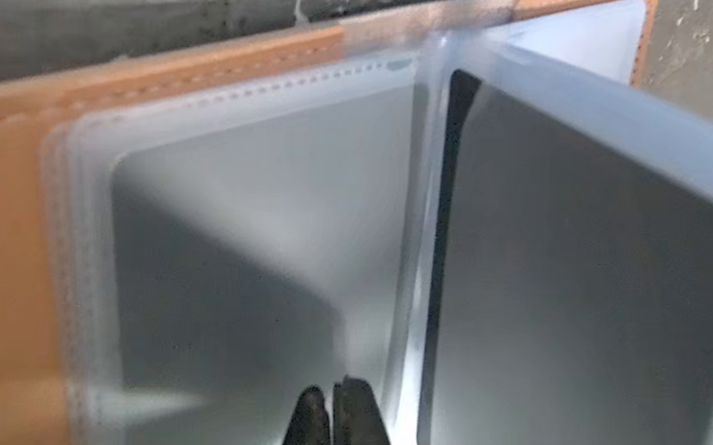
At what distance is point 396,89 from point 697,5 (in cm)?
13.9

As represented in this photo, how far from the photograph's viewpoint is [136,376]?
0.082 m

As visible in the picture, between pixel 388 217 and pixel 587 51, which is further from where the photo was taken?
pixel 587 51

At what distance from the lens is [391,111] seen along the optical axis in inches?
3.58

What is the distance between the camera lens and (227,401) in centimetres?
9.5

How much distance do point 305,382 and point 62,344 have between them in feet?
0.139

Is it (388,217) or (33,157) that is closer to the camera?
(33,157)

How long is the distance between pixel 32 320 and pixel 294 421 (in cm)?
4.1

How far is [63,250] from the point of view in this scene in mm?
68

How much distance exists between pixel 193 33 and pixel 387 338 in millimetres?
66

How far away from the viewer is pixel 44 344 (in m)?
0.072

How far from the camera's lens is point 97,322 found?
75 millimetres

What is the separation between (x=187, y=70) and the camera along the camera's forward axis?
0.226 ft

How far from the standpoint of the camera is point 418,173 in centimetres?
10.2

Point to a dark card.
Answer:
(583, 287)

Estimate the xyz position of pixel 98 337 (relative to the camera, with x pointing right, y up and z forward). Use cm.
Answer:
(-3.3, -1.3, 7.6)

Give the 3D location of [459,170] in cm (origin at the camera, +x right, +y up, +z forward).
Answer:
(1.8, 0.9, 10.1)
